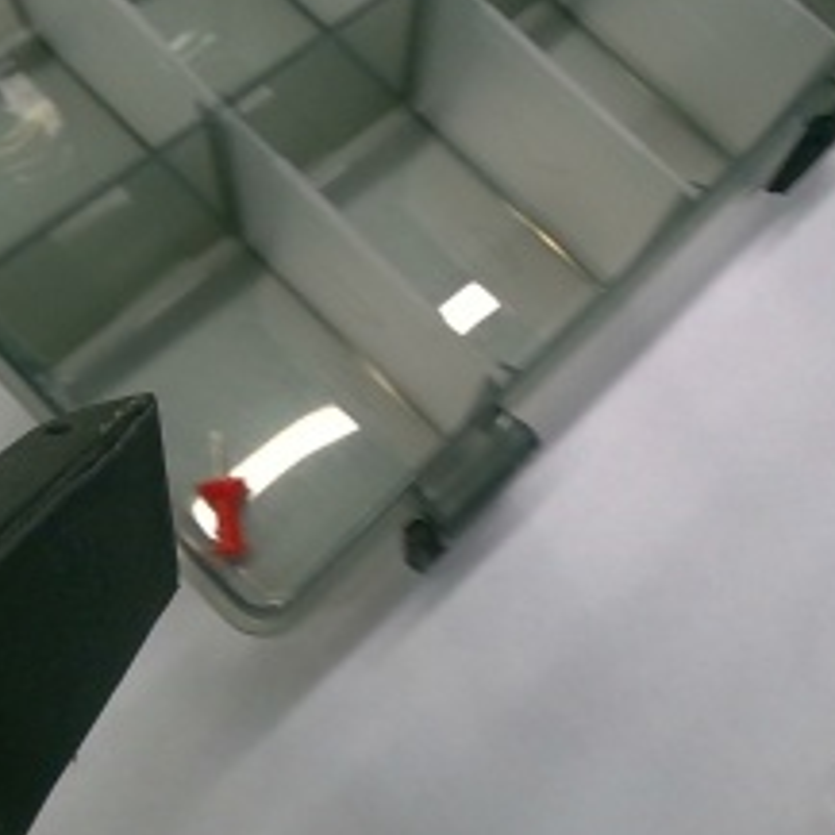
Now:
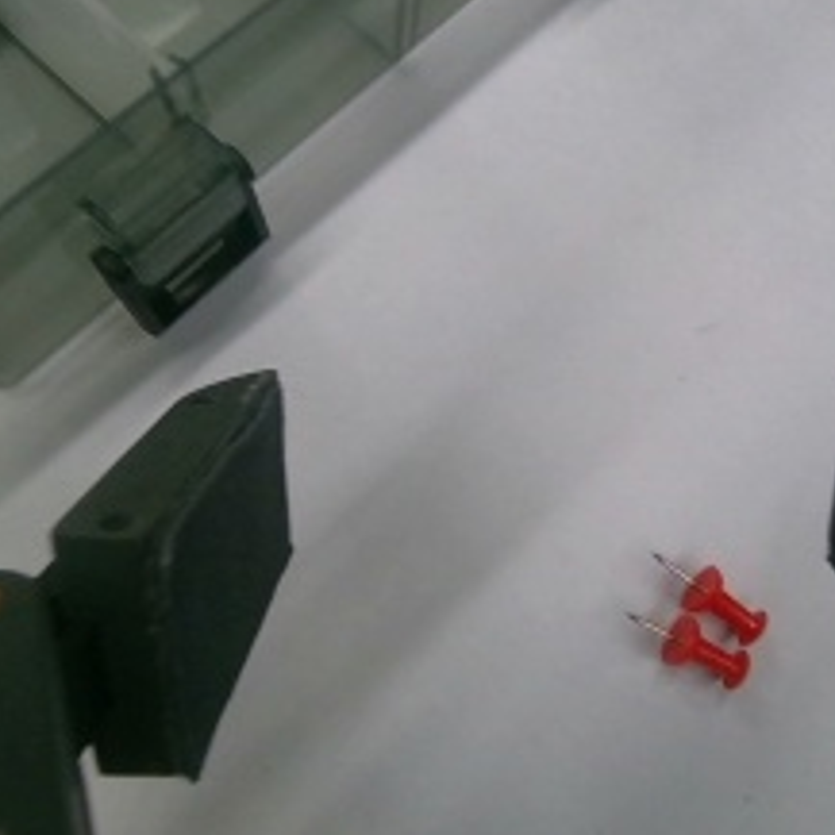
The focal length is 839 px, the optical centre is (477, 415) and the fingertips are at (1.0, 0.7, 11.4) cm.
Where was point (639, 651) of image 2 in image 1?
out of view
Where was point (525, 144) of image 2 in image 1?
[723, 375]
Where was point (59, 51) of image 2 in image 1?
[337, 303]
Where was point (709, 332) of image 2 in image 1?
out of view
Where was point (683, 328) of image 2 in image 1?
out of view
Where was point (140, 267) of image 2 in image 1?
[443, 535]
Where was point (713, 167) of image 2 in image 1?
out of view
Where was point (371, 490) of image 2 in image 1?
[601, 714]
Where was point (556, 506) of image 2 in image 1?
[762, 725]
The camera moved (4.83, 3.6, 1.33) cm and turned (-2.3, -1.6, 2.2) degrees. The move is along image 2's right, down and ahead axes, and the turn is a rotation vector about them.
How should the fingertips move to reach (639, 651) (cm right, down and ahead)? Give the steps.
Match in image 1: out of view, so can't triangulate
Depth ≈ 14.5 cm
Right of the camera = (x − centre x) × depth ÷ focal length = (639 − 477) × 14.5 ÷ 839 = 2.8 cm
Down from the camera = (y − centre y) × depth ÷ focal length = (651 − 415) × 14.5 ÷ 839 = 4.1 cm
Offset = (right, down, depth) − fingertips = (2.8, 4.1, 14.5) − (1.0, 0.7, 11.4) = (1.8, 3.4, 3.1) cm
If I closed now, would that point be between the fingertips? no
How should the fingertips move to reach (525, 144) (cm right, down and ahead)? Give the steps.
Match in image 1: (723, 375)
Lens distortion: small
With the camera's turn undone = (723, 375) rotated by (2.3, 1.6, -2.2) degrees = (747, 331)
Shift in x = 747 − 525 = 222 px
Pixels from centre = 747 − 477 = 270 px
Depth = (focal length × move right − pixels from centre × move ahead) ÷ shift = (839 × 4.83 − 270 × 1.33) ÷ 222 = (4052.37 − 359.1) ÷ 222 = 3693.27 ÷ 222 = 16.6 cm
Right of the camera = (x − centre x) × depth ÷ focal length = (525 − 477) × 16.6 ÷ 839 = 0.9 cm
Down from the camera = (y − centre y) × depth ÷ focal length = (144 − 415) × 16.6 ÷ 839 = -5.4 cm
Offset = (right, down, depth) − fingertips = (0.9, -5.4, 16.6) − (1.0, 0.7, 11.4) = (-0.1, -6.1, 5.2) cm
If I closed now, would that point be between the fingertips? no
